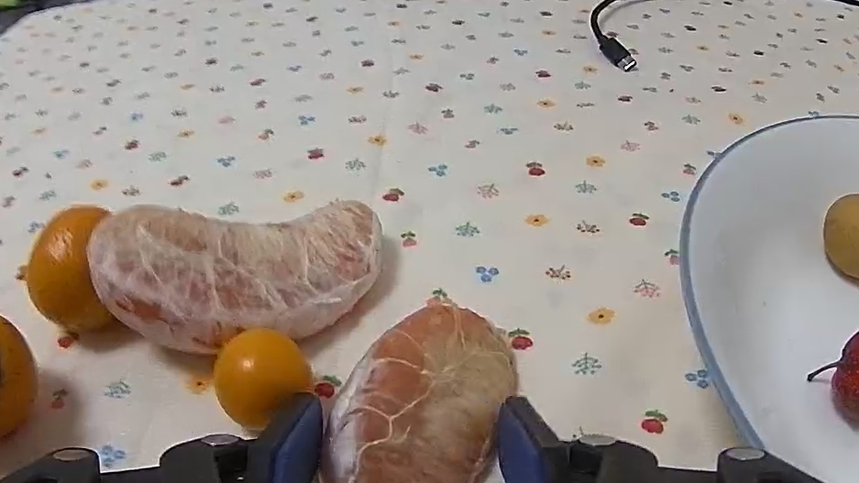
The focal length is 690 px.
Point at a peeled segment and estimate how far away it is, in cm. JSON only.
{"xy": [417, 437], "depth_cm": 12.7}
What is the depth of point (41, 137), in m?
0.304
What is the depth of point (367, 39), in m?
0.364
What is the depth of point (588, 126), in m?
0.280
